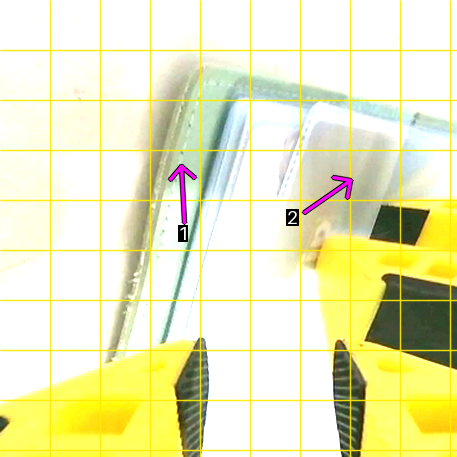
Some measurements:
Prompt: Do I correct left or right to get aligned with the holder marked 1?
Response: Left

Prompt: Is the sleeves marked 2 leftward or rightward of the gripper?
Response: Right

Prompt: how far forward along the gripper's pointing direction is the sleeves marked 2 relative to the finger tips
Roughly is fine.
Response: 7 cm

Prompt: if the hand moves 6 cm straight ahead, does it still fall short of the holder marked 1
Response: No

